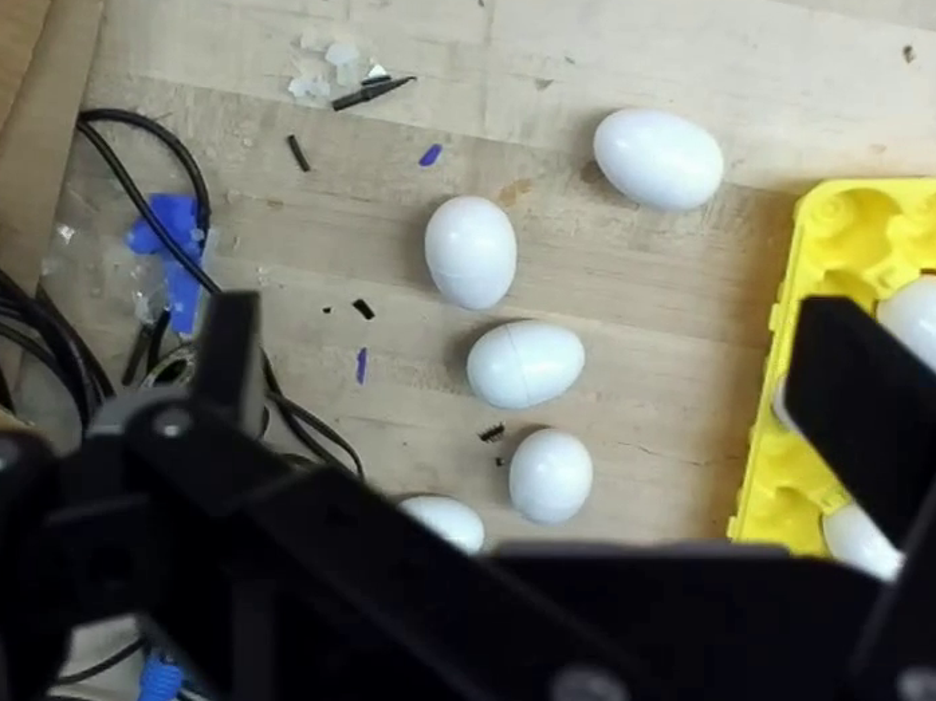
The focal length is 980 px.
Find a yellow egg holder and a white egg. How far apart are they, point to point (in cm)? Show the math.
Yellow egg holder: at (884, 231), depth: about 48.5 cm
White egg: at (467, 237), depth: about 47.7 cm
Gap across the image: about 20.6 cm
Depth gap = 48.5 - 47.7 = 0.8 cm
Distance = sqrt(gap across the image^2 + depth gap^2) = sqrt(20.6^2 + 0.8^2) = 20.6 cm
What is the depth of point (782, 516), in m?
0.571
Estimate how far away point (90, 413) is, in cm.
52.9
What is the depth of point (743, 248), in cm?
51.5
